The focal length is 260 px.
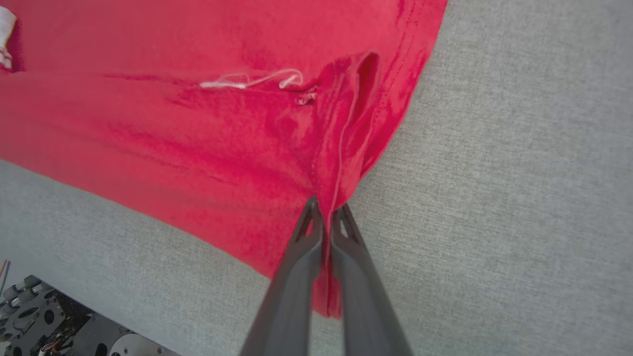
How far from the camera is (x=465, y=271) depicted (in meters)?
0.132

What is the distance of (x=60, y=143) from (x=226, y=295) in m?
0.165

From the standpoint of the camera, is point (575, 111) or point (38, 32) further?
point (38, 32)

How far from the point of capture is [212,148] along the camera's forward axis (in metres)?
0.154

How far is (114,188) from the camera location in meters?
0.172

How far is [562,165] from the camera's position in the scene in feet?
0.416

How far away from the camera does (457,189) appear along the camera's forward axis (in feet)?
0.443

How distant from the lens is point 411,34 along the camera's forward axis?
0.454 ft

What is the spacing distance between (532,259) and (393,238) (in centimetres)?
6.9

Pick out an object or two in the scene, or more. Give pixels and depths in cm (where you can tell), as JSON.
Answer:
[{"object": "loose white thread", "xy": [235, 85]}, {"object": "red garment", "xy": [166, 113], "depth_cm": 16.0}, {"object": "grey cover", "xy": [532, 176], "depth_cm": 12.9}]

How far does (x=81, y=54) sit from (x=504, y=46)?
27.7 centimetres

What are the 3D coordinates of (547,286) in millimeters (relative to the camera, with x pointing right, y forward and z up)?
(117, 125, -55)

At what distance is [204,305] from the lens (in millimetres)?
164

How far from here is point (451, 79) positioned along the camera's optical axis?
0.139 meters

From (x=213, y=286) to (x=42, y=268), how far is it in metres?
0.167

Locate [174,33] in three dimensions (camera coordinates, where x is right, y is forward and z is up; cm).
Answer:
(-9.2, 16.3, 9.3)

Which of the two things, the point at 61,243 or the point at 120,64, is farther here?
the point at 61,243

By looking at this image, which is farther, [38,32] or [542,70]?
[38,32]
